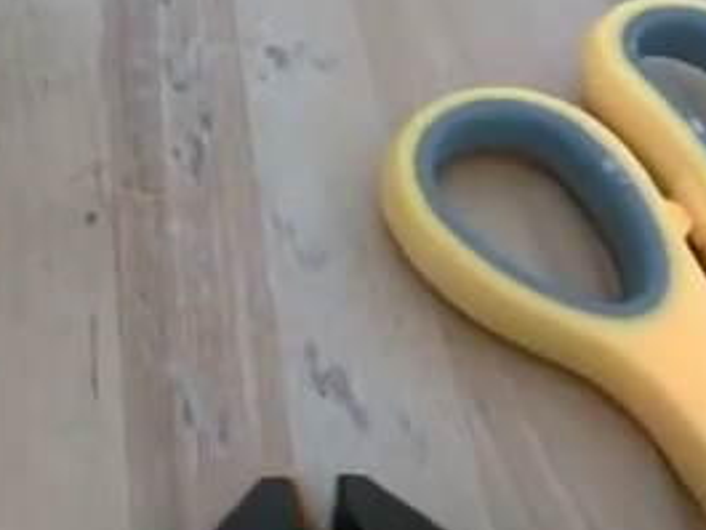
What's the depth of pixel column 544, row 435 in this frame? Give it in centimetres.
11.1 cm
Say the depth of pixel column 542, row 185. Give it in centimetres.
13.2 cm
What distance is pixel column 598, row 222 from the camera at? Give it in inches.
5.0 in
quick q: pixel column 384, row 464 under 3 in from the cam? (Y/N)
N
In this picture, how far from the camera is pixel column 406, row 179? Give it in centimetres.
12.0 cm
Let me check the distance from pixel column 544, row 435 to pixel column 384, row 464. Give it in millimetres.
21 mm
